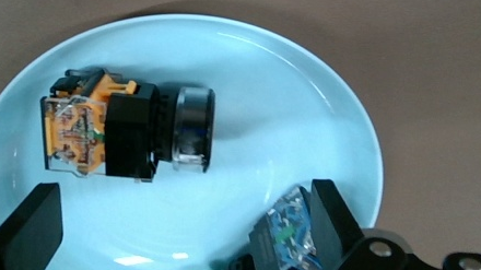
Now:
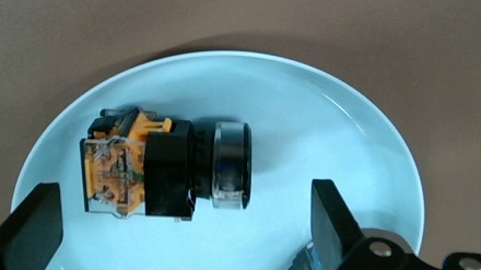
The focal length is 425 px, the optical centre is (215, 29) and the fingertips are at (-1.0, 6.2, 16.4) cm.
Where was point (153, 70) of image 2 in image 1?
[120, 31]
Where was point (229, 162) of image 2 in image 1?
[190, 126]
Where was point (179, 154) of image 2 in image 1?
[141, 117]
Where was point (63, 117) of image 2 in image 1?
[25, 75]
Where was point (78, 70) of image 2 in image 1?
[43, 28]
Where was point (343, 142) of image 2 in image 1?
[309, 114]
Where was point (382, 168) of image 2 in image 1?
[345, 142]
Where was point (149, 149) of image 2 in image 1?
[110, 109]
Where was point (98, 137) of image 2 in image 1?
[61, 96]
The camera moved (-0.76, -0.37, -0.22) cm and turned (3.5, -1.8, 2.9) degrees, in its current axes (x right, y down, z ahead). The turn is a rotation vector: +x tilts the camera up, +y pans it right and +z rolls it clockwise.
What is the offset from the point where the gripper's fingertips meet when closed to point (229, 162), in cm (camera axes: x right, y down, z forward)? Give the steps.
Match in image 1: (190, 126)
Lens distortion: small
With the camera's turn undone = (190, 126) rotated by (-3.5, 1.8, -2.9) degrees = (209, 154)
Shift in x = 209 − 229 = -20 px
Pixels from centre = 209 − 215 = -6 px
Depth = (focal length × move right − pixels from centre × move ahead) ÷ shift = (425 × (-0.76) − (-6) × (-0.22)) ÷ (-20) = (-323 − 1.32) ÷ (-20) = -324.32 ÷ (-20) = 16.2 cm
Right of the camera = (x − centre x) × depth ÷ focal length = (229 − 215) × 16.2 ÷ 425 = 0.5 cm
Down from the camera = (y − centre y) × depth ÷ focal length = (162 − 29) × 16.2 ÷ 425 = 5.1 cm
From the fingertips = (right, down, depth) − fingertips = (0.5, 5.1, 16.2) − (-1.0, 6.2, 16.4) = (1.5, -1.1, -0.2) cm
Between the fingers? maybe
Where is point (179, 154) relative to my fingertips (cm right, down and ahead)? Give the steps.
Match in image 1: (141, 117)
Lens distortion: small
With the camera's turn undone = (141, 117) rotated by (-3.5, 1.8, -2.9) degrees = (159, 147)
Shift in x = 159 − 179 = -20 px
Pixels from centre = 159 − 215 = -56 px
Depth = (focal length × move right − pixels from centre × move ahead) ÷ shift = (425 × (-0.76) − (-56) × (-0.22)) ÷ (-20) = (-323 − 12.32) ÷ (-20) = -335.32 ÷ (-20) = 16.8 cm
Right of the camera = (x − centre x) × depth ÷ focal length = (179 − 215) × 16.8 ÷ 425 = -1.4 cm
Down from the camera = (y − centre y) × depth ÷ focal length = (154 − 29) × 16.8 ÷ 425 = 4.9 cm
From the fingertips = (right, down, depth) − fingertips = (-1.4, 4.9, 16.8) − (-1.0, 6.2, 16.4) = (-0.4, -1.3, 0.4) cm
Between the fingers? maybe
